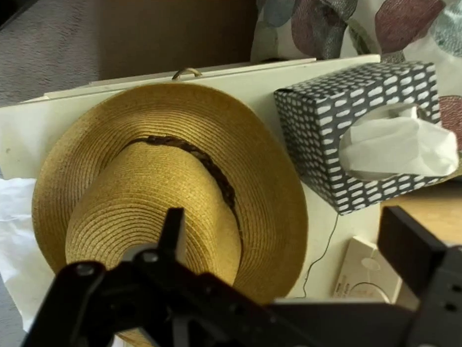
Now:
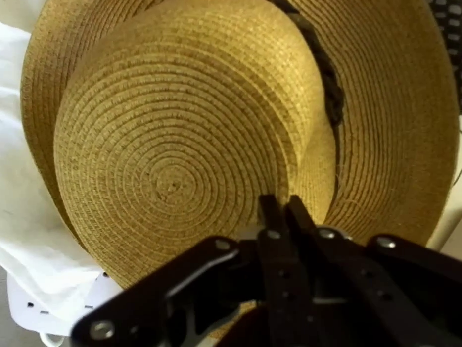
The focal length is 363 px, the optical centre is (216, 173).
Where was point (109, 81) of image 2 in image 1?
[96, 220]
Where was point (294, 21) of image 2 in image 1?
[195, 156]
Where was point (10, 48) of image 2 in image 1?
[25, 190]
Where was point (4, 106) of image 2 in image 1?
[23, 226]
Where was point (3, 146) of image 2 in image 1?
[25, 253]
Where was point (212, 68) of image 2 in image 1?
[151, 207]
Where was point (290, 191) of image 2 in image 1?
[207, 259]
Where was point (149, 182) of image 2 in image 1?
hidden
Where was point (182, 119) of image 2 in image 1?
[139, 231]
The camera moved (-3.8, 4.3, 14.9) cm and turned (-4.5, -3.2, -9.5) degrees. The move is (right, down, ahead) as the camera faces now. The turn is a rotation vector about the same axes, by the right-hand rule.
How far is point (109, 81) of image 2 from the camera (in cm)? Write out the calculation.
Same point in image 1: (96, 220)
Lens distortion: small
Without the rotation = (96, 220) rotated by (4.5, 3.2, 9.5) degrees = (115, 173)
Shift in y = 173 − 81 = 92 px
Pixels from centre = 173 − 173 = 0 px
Depth = (focal length × move down − pixels from centre × move ahead) ÷ shift = (363 × 4.3 − 0 × 14.9) ÷ 92 = (1560.9 − 0) ÷ 92 = 1560.9 ÷ 92 = 17.0 cm
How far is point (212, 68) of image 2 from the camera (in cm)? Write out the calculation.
Same point in image 1: (151, 207)
Lens distortion: small
Without the rotation = (151, 207) rotated by (4.5, 3.2, 9.5) degrees = (170, 169)
Shift in y = 169 − 68 = 101 px
Pixels from centre = 169 − 173 = -4 px
Depth = (focal length × move down − pixels from centre × move ahead) ÷ shift = (363 × 4.3 − (-4) × 14.9) ÷ 101 = (1560.9 − (-59.6)) ÷ 101 = 1620.5 ÷ 101 = 16.0 cm
